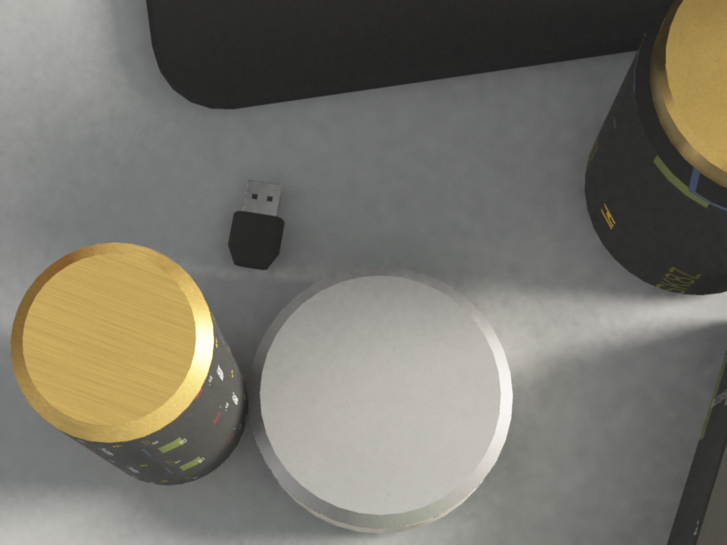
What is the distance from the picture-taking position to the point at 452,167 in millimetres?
561

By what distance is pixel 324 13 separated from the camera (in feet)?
1.846

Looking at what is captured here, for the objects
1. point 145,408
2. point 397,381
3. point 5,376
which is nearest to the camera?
point 145,408

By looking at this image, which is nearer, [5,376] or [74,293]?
[74,293]

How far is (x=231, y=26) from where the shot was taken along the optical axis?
562 millimetres

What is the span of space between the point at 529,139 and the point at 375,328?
0.099 metres

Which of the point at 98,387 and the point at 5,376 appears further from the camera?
the point at 5,376

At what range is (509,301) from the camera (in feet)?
1.805

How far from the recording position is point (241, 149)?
0.562 meters

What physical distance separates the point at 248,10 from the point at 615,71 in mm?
132

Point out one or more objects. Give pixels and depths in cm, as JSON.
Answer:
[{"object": "USB stick", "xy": [257, 227], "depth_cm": 54.6}]

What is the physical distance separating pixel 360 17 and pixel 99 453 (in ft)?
0.640

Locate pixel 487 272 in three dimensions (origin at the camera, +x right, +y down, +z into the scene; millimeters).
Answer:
(43, 0, 552)

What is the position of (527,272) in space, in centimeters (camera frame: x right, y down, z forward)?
(5.7, 0.0, 55.2)

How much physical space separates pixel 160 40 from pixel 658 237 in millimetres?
190

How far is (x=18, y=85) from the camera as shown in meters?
0.568

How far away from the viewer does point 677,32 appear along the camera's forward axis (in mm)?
432

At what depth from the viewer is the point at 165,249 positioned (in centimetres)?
55.4
